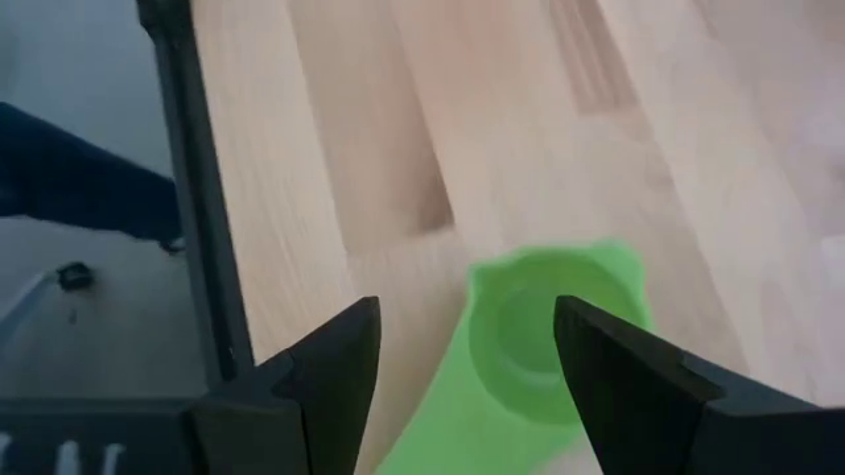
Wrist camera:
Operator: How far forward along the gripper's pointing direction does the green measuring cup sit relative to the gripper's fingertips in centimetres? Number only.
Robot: 0.9
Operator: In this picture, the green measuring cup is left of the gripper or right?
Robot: right
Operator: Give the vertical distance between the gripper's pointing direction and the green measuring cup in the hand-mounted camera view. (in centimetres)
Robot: down 4.5
